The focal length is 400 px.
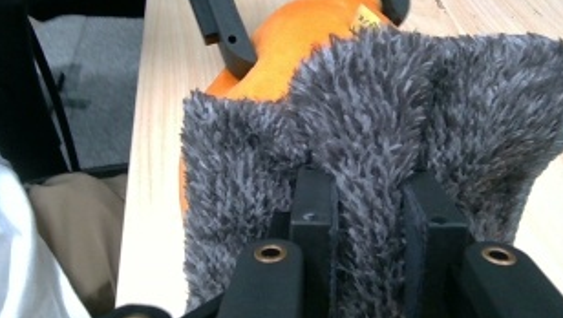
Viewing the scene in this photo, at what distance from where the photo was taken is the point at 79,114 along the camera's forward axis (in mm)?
1295

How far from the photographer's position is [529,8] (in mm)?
339

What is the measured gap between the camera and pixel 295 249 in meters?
0.07

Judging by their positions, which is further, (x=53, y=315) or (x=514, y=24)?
(x=514, y=24)

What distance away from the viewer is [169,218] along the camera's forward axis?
0.23m

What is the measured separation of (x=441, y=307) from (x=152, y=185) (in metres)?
0.20

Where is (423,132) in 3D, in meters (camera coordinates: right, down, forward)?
(0.032, -0.006, 0.088)

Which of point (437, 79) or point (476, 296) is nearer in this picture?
point (476, 296)

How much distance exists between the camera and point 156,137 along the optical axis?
10.66 inches

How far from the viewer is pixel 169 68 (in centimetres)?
31.7

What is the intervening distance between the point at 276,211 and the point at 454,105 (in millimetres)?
48

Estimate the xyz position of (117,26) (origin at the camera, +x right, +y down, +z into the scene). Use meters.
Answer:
(-0.623, -0.510, 1.595)

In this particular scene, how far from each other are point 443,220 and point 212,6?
0.11 meters

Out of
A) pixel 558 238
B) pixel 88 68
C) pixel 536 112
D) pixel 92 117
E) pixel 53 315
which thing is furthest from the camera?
pixel 88 68

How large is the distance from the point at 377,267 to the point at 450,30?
302mm

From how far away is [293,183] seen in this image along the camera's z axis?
0.312ft

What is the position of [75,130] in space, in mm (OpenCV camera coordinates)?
(-612, -85, 1254)

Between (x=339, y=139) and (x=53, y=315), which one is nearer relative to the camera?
(x=339, y=139)

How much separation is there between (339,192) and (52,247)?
0.29 m

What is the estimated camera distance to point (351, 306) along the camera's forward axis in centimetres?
8.6

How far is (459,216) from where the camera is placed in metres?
0.07

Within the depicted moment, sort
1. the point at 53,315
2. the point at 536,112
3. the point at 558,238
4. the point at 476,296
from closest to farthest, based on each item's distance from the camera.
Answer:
the point at 476,296
the point at 536,112
the point at 558,238
the point at 53,315

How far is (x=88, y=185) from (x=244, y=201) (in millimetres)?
292
